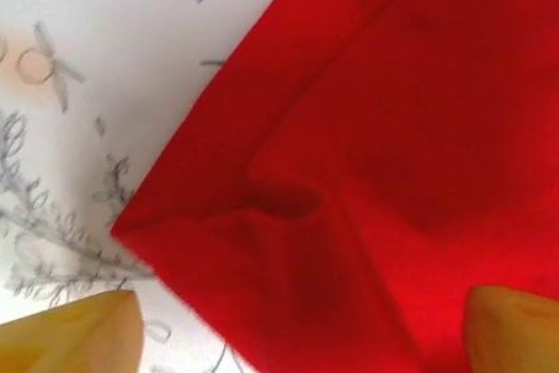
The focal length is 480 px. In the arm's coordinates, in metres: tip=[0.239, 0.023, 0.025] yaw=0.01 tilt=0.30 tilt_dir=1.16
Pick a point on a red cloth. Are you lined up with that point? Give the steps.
Red cloth: pixel (446, 115)
Spot straight below the gripper: (295, 282)
Error right in the picture ≈ 0.033 m
Error up in the picture ≈ 0.036 m
Picture right, in the arm's axes = (cos(yaw), sin(yaw)) = (cos(0.01), sin(0.01)) = (1.000, 0.010)
Picture up, in the arm's axes = (-sin(yaw), cos(yaw)) = (-0.010, 1.000)
Move = error right * picture right + error up * picture up = 0.033 * (1.000, 0.010) + 0.036 * (-0.010, 1.000) = (0.033, 0.036) m
Target = tip + move = (0.239, 0.023) + (0.033, 0.036) = (0.272, 0.059) m
Length of the move = sqrt(0.033^2 + 0.036^2) = 0.049 m
Lined up (within 0.02 m)? 0.049 >= 0.02, so no
